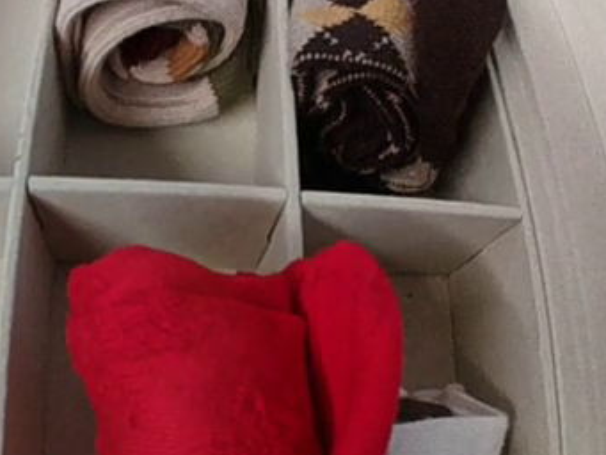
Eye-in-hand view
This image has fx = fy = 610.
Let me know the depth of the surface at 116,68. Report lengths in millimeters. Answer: 156 mm
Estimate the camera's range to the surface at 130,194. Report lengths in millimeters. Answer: 123 mm
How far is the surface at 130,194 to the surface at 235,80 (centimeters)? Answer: 6.5 cm
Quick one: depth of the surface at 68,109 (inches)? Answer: 6.4 in
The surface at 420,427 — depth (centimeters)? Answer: 11.9 cm
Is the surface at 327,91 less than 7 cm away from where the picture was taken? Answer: no
